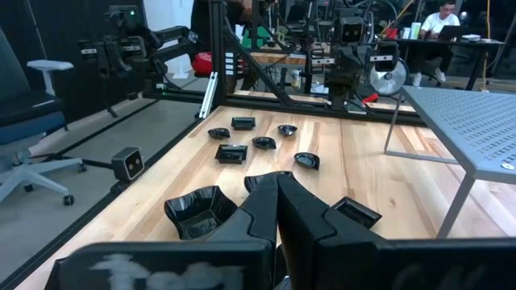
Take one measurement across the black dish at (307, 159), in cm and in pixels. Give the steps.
Real size ≈ 5.2 cm
Edge pixels: (294, 157), (319, 162)
Size in the image = √((319 − 294)² + (162 − 157)²) = 25 px
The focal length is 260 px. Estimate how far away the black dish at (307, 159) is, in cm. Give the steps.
Depth = focal length × real size ÷ size in the image = 260 × 5.2 ÷ 25 = 54.1 cm
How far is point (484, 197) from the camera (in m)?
0.449
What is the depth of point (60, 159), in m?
2.036
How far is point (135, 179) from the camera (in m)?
0.468
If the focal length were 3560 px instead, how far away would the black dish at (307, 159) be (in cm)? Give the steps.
Depth = focal length × real size ÷ size in the image = 3560 × 5.2 ÷ 25 = 740.5 cm
